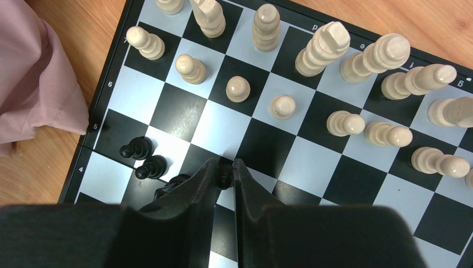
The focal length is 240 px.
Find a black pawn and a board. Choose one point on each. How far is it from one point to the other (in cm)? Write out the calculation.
Black pawn: at (151, 170), depth ≈ 15.6 cm
Board: at (317, 168), depth ≈ 15.7 cm
Offset in the image plane ≈ 10.8 cm
Depth offset = 15.7 - 15.6 = 0.1 cm
Distance = √(offset in the image plane² + depth offset²) = √(10.8² + 0.1²) = 10.8 cm
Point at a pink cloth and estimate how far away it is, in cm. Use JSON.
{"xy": [42, 97], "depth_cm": 14.5}
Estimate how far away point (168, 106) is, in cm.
16.3
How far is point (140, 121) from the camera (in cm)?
16.5
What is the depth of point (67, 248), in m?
0.03
